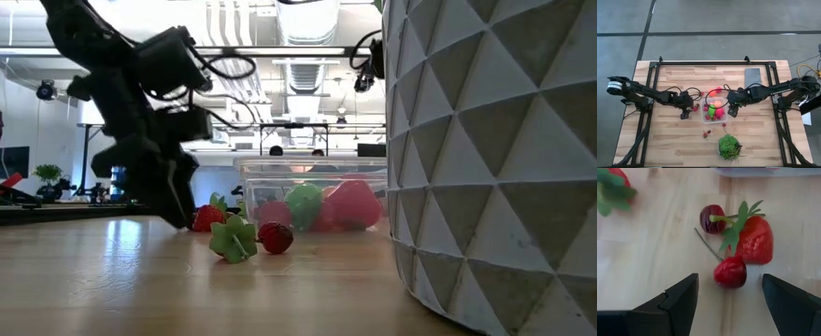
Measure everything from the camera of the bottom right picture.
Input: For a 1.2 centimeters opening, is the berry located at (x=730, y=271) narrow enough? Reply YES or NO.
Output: NO
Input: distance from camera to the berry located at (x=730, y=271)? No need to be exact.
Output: 10 centimeters
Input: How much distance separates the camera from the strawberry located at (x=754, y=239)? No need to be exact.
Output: 9 centimeters
